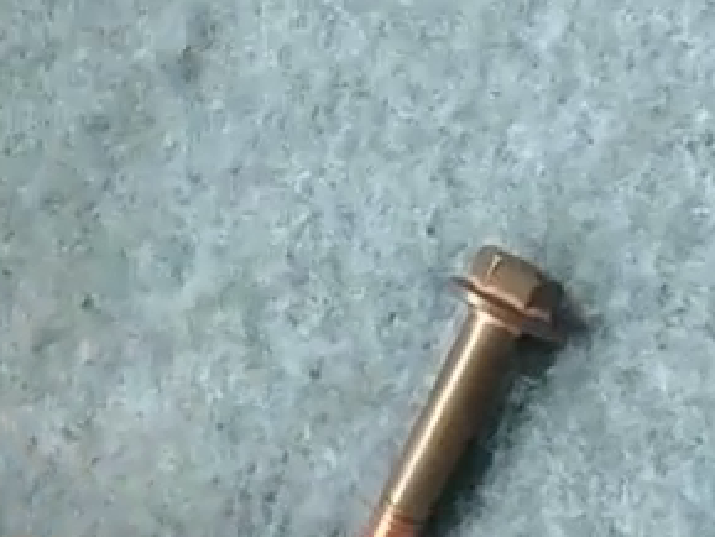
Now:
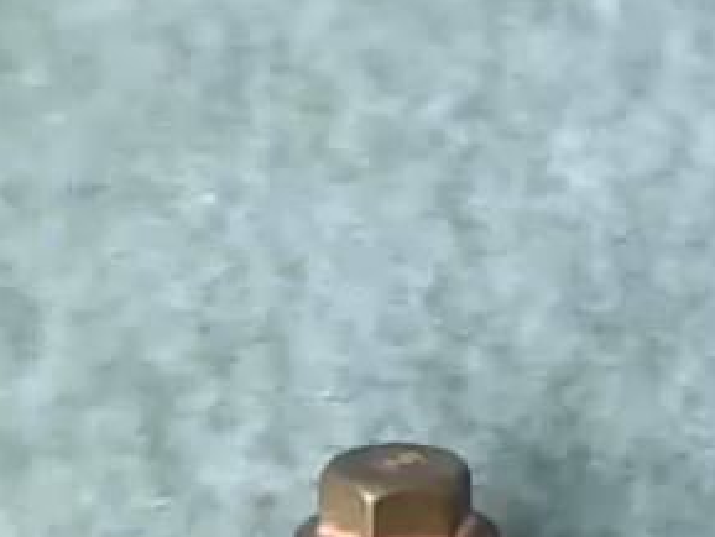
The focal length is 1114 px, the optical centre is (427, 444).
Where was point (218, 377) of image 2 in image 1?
[295, 288]
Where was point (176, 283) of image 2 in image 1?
[279, 228]
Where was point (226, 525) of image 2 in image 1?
[290, 392]
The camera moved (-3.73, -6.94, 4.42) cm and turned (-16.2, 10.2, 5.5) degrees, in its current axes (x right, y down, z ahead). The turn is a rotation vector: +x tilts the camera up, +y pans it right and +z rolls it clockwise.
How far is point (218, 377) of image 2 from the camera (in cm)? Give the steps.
Match in image 1: (295, 288)
Lens distortion: small
Without the rotation = (295, 288) rotated by (16.2, -10.2, -5.5) degrees = (32, -45)
Disparity in y = -45 - 377 = -422 px
Pixels from centre = -45 - 444 = -489 px
Depth = (focal length * move down - pixels from centre * move ahead) / disparity = (1114 * (-6.94) - (-489) * 4.42) / (-422) = (-7731.16 - (-2161.38)) / (-422) = -5569.78 / (-422) = 13.2 cm
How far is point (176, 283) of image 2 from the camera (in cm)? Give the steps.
Match in image 1: (279, 228)
Lens distortion: small
Without the rotation = (279, 228) rotated by (16.2, -10.2, -5.5) degrees = (2, -118)
Disparity in y = -118 - 283 = -401 px
Pixels from centre = -118 - 444 = -562 px
Depth = (focal length * move down - pixels from centre * move ahead) / disparity = (1114 * (-6.94) - (-562) * 4.42) / (-401) = (-7731.16 - (-2484.04)) / (-401) = -5247.12 / (-401) = 13.1 cm
